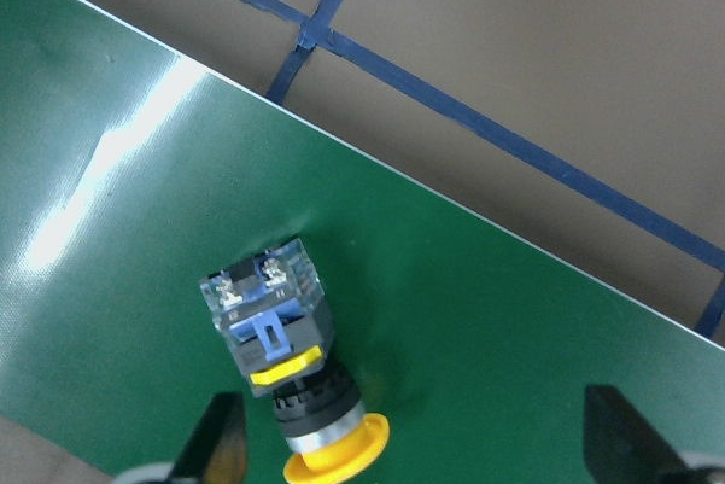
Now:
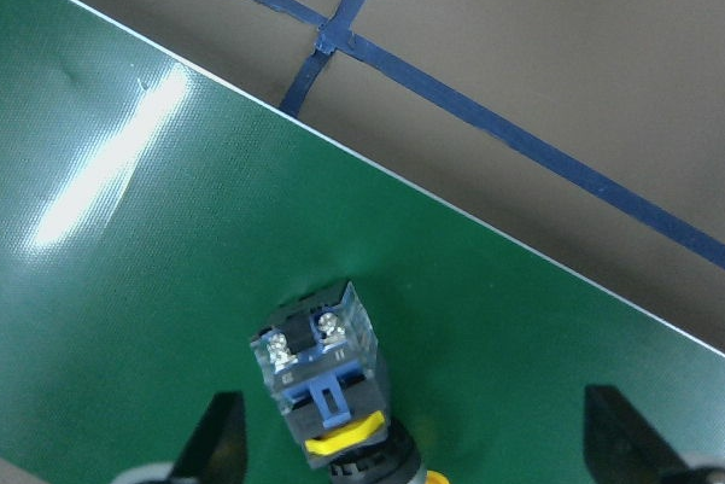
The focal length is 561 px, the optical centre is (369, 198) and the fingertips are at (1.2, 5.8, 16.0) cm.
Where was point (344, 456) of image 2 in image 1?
[285, 389]
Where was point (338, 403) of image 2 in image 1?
[279, 339]
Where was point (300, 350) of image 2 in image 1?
[245, 290]
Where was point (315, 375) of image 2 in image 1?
[258, 313]
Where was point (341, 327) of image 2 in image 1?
[283, 270]
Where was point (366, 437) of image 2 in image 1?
[303, 368]
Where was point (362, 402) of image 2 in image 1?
[301, 337]
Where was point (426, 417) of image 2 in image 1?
[370, 363]
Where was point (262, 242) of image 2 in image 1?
[226, 206]
